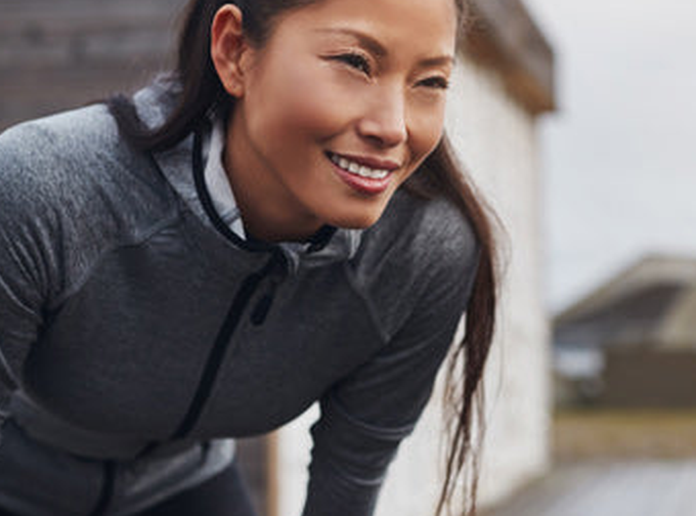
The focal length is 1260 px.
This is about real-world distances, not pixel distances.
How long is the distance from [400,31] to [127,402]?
1.62ft

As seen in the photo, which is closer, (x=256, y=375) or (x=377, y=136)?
(x=377, y=136)

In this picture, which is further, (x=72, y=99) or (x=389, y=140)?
(x=72, y=99)

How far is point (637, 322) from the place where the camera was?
21402 millimetres

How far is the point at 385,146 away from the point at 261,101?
118 millimetres

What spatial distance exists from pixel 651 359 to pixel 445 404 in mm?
13435

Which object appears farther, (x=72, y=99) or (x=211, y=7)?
(x=72, y=99)

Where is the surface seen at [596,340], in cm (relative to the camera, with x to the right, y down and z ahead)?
(418, 139, 2091)

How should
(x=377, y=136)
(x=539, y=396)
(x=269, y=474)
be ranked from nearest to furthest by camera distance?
(x=377, y=136)
(x=269, y=474)
(x=539, y=396)

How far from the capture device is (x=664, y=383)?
47.2 ft

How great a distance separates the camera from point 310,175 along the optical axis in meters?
1.10

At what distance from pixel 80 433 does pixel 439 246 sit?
44 cm

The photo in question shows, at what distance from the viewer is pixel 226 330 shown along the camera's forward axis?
1.28 meters

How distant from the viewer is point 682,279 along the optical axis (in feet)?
69.2

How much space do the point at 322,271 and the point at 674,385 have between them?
1369 cm

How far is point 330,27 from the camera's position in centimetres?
106

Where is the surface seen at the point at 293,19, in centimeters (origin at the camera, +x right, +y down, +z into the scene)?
(-5, -20, 107)

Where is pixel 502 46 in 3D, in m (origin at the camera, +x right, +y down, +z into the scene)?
(0.86, -1.18, 6.99)

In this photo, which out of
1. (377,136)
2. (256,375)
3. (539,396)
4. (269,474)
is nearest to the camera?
(377,136)

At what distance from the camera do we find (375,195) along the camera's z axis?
109 cm

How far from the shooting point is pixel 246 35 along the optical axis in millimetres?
1123

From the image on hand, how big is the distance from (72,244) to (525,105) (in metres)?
7.54

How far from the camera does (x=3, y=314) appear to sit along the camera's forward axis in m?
1.16
